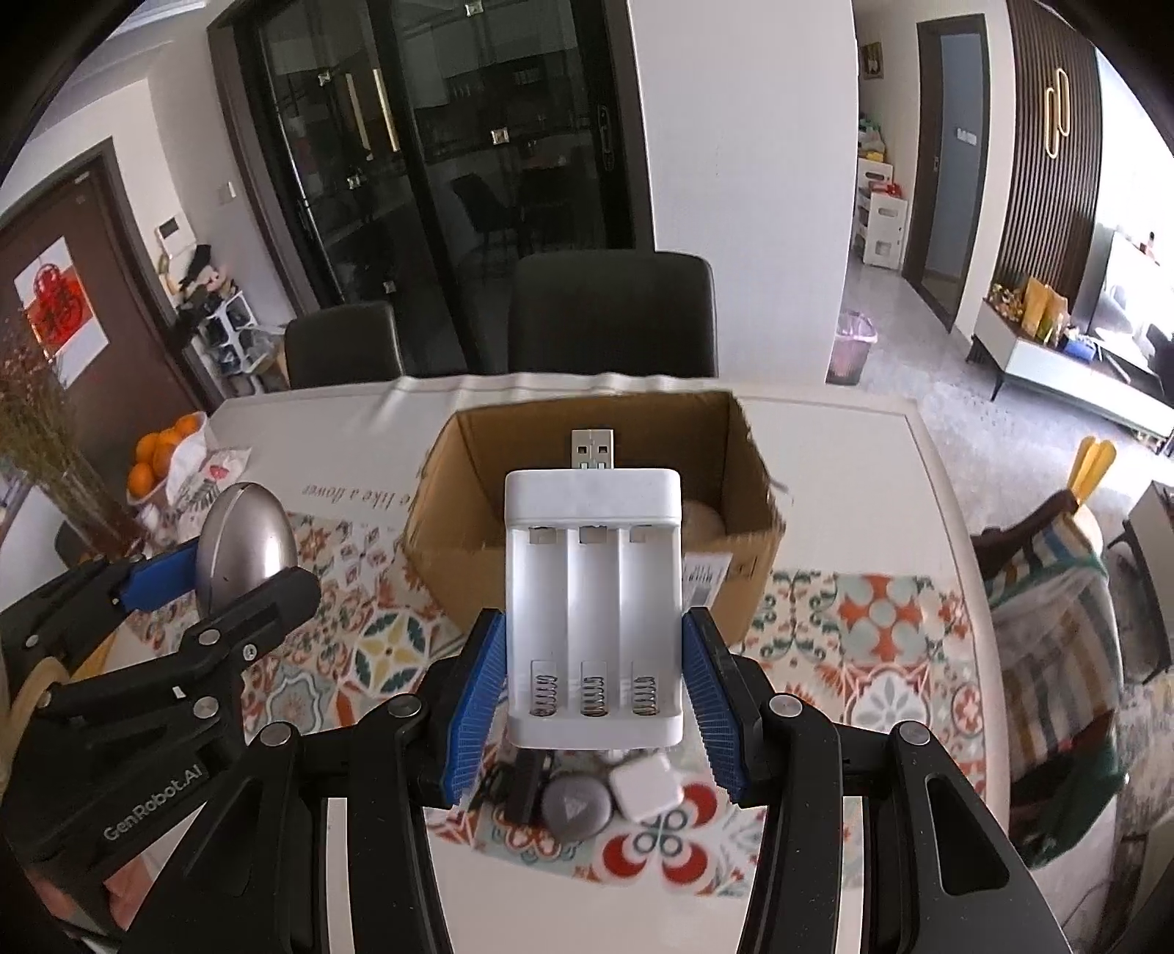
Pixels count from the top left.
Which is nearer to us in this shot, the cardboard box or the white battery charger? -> white battery charger
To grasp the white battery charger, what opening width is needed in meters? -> 0.045
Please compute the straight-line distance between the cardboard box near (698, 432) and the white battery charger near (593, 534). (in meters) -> 0.273
